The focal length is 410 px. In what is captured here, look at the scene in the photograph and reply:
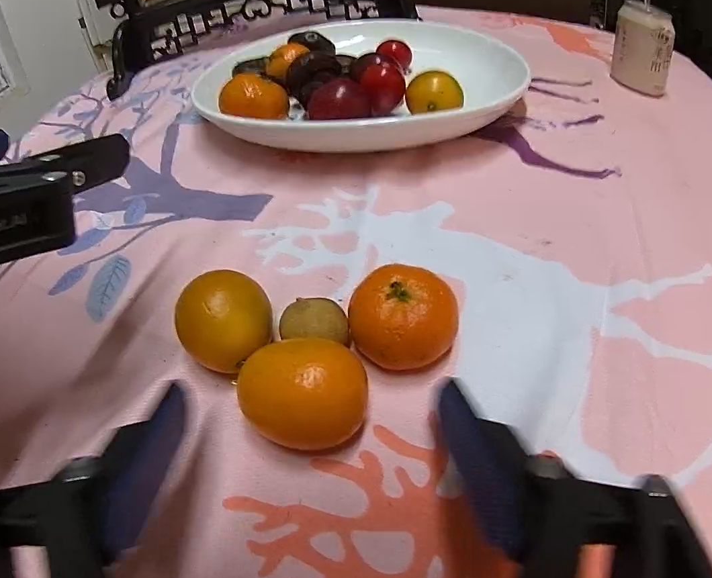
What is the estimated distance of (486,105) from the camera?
0.20 metres

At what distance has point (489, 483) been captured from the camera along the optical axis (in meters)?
0.08

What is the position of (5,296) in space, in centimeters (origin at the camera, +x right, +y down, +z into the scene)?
(-21.4, 0.6, 18.7)

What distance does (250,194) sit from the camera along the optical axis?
0.22 meters

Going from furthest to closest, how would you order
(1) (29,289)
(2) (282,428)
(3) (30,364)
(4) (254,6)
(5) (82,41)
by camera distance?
(5) (82,41) → (4) (254,6) → (1) (29,289) → (3) (30,364) → (2) (282,428)

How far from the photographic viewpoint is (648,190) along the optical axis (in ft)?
0.66

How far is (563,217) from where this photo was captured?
0.19 meters

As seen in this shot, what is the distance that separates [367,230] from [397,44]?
197mm

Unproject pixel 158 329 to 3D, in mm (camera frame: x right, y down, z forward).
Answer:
(-86, 18, 166)

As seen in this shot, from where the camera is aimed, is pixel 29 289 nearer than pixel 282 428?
No

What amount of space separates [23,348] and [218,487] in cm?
13.7

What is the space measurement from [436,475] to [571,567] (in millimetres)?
75

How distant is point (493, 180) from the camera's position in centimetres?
21.8

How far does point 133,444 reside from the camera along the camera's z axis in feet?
0.27

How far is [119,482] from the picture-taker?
70 mm

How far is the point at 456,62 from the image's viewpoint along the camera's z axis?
0.32m

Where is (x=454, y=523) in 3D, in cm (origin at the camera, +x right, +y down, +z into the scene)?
(3.1, 7.1, 10.9)

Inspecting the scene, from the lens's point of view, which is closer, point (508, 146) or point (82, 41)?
point (508, 146)

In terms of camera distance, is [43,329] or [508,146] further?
[508,146]

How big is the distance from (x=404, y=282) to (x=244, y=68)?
26.4 centimetres

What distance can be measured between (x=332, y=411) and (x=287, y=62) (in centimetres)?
25.8

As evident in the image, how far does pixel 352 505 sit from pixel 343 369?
1.73 inches

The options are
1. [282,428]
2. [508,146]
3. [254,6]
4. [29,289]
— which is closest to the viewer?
[282,428]
